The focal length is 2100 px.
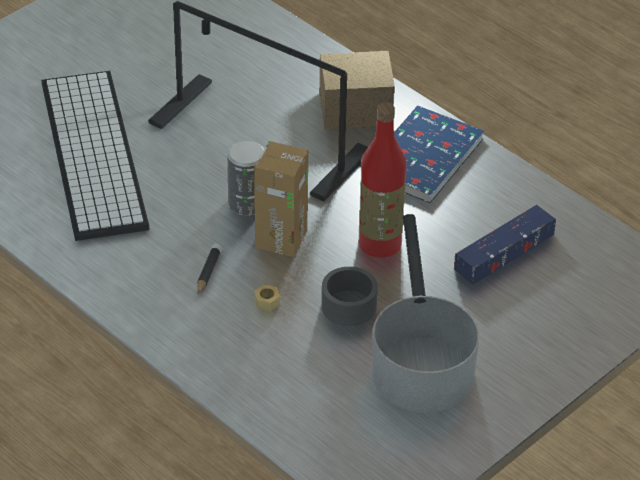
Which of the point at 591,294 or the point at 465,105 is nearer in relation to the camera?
the point at 591,294

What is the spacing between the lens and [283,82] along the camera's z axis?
154.64 inches

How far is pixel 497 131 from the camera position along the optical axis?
5264 mm

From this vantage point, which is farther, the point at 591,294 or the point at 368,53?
the point at 368,53

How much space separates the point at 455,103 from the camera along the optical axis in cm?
534.1

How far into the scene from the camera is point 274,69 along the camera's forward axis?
3.955 meters

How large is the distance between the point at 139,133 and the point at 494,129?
164.5cm

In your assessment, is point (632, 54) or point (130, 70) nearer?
point (130, 70)

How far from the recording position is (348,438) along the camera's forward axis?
329.4cm

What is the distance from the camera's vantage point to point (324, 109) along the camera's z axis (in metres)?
3.804

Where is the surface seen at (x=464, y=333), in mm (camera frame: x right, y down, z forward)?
(234, 151, 3396)

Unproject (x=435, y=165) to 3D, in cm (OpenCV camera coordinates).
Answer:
(20.6, -13.3, 373.4)

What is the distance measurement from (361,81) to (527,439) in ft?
2.661

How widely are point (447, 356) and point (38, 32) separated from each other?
1.129 m

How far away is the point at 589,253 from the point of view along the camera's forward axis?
360.5 cm

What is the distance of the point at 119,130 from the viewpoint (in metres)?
3.798

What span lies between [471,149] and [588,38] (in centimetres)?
184.7
